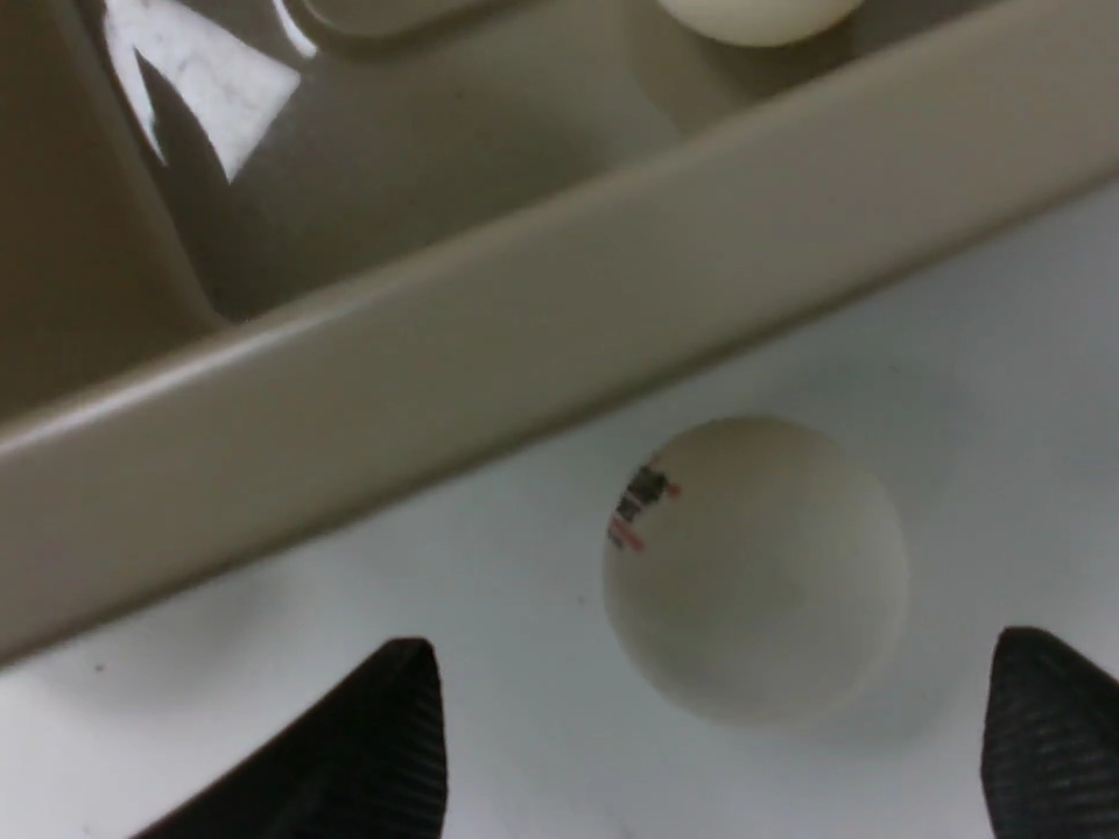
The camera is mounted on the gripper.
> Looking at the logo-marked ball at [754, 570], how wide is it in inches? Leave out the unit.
1.5
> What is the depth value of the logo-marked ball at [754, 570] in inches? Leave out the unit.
4.9
